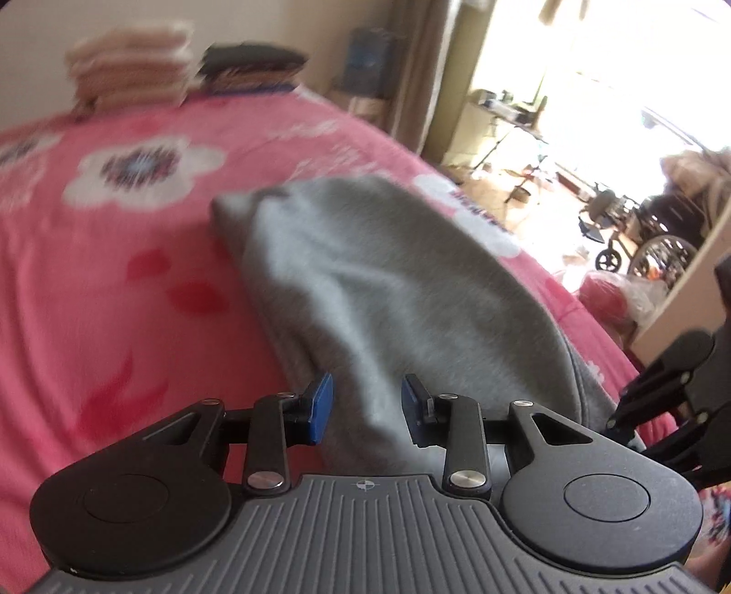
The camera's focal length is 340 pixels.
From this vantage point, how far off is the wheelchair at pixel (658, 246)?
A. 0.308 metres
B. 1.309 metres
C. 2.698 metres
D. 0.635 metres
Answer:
B
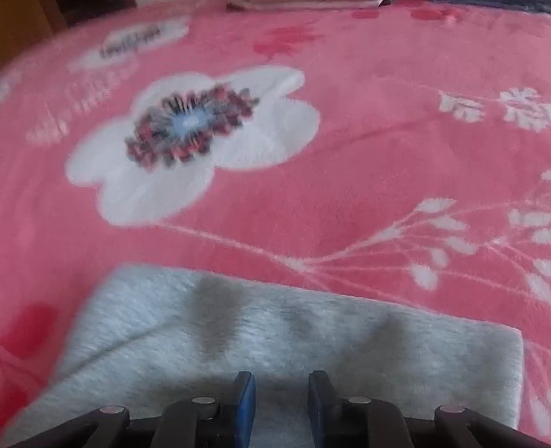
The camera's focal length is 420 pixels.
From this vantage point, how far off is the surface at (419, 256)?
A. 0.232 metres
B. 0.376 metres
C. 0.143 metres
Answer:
A
